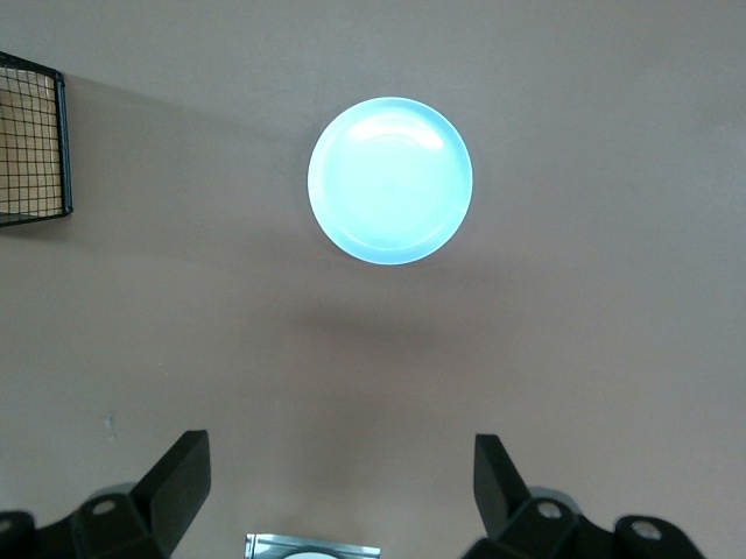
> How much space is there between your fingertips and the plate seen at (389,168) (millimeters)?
402
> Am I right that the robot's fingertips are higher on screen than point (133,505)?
yes
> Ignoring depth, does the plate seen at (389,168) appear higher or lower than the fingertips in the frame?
higher
